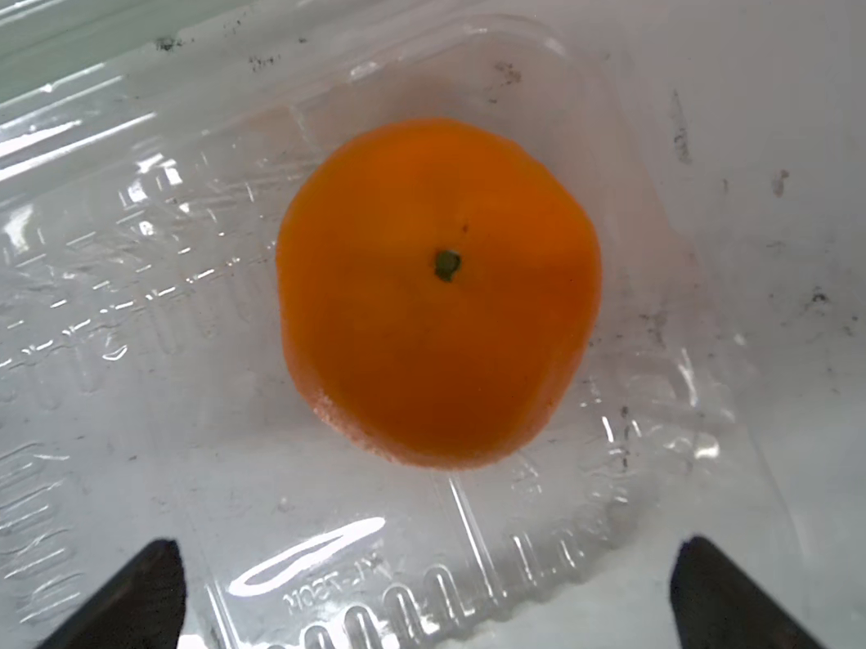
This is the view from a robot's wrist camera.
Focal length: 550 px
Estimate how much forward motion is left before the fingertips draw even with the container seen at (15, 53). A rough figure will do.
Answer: Around 4 in
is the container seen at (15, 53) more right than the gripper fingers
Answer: Nope
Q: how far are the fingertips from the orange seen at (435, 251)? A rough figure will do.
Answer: Around 2 in
